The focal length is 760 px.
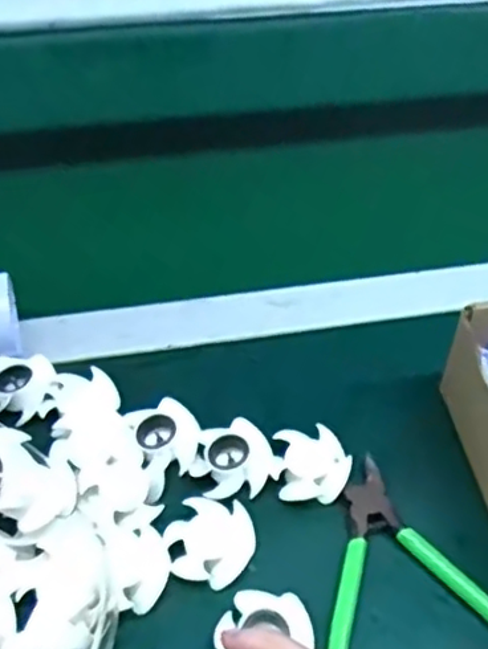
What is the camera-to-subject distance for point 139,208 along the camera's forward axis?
578mm

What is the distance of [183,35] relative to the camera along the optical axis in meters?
0.819

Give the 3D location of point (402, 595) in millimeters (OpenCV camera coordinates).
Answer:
(79, 134, 372)

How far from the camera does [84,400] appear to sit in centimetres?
43.1

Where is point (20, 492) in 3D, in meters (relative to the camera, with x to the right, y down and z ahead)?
(-0.105, 0.079, 0.356)

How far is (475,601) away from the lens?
372 mm

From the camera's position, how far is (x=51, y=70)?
80.3 centimetres

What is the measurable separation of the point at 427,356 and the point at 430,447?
0.223 feet

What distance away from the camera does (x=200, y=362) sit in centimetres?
46.6

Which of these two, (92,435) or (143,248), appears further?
(143,248)

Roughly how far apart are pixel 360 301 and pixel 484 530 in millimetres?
175

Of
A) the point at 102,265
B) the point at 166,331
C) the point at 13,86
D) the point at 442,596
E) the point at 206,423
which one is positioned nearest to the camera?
the point at 442,596

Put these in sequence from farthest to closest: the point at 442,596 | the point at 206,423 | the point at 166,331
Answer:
the point at 166,331
the point at 206,423
the point at 442,596

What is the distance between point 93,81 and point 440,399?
1.844ft

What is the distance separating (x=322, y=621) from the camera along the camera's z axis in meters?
0.361

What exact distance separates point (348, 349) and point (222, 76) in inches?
19.64

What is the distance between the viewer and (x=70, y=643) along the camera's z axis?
32.7 cm

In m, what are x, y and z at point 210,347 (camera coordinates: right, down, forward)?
(-0.021, 0.015, 0.480)

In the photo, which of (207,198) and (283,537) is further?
(207,198)

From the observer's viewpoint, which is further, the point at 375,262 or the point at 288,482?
the point at 375,262

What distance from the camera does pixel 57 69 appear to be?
0.805 metres

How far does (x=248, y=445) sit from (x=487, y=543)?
0.135 metres

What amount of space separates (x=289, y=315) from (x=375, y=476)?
0.132 m
